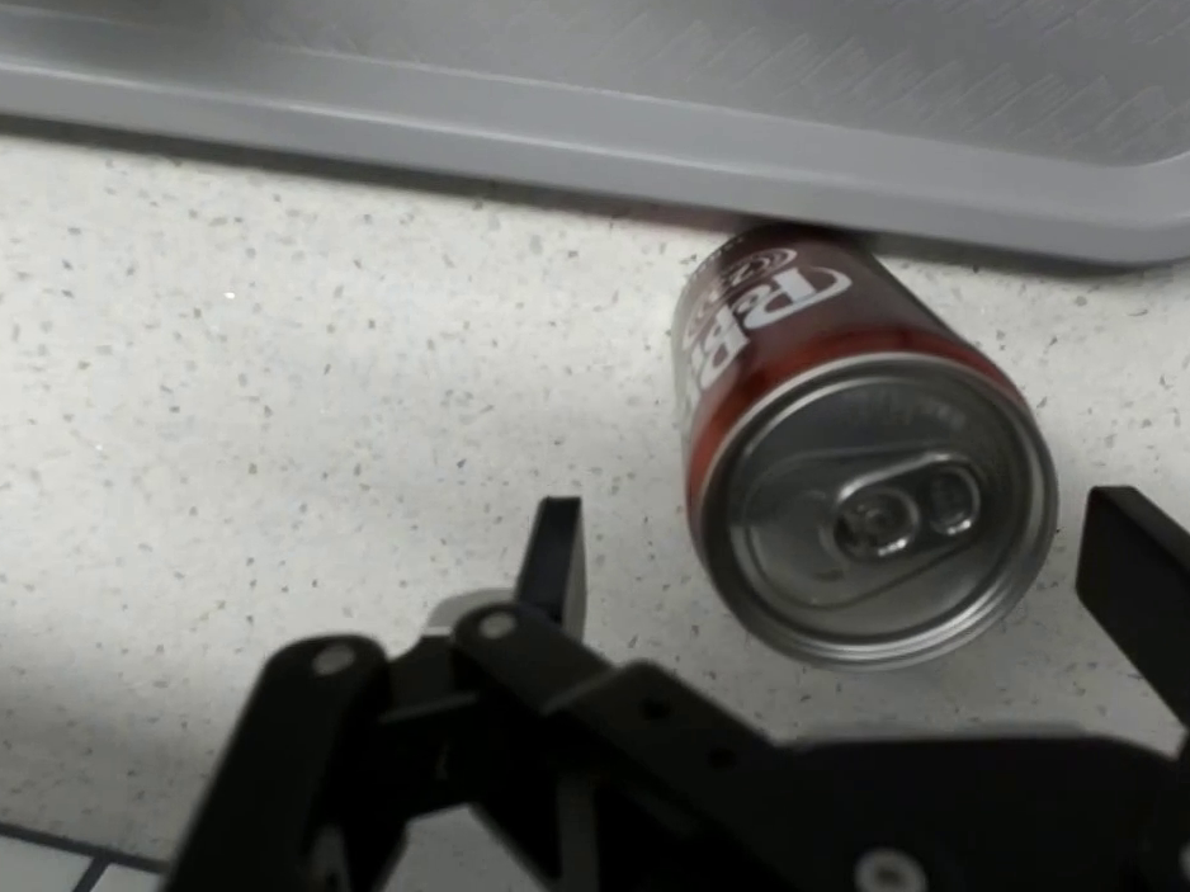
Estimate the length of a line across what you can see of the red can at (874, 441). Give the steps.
Actual size ~ 5.2 cm
Endpoints: (684, 459), (1038, 427)
Apparent size = sqrt((1038 - 684)**2 + (459 - 427)**2) = 355 px
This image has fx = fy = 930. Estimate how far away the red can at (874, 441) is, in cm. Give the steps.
Distance from the camera = focal length * actual size / apparent size = 930 * 5.2 / 355 = 13.6 cm
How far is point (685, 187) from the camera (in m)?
0.206
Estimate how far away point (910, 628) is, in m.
0.147
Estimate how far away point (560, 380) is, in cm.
24.0
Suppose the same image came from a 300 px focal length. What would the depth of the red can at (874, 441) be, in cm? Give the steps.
Distance from the camera = focal length * actual size / apparent size = 300 * 5.2 / 355 = 4.4 cm
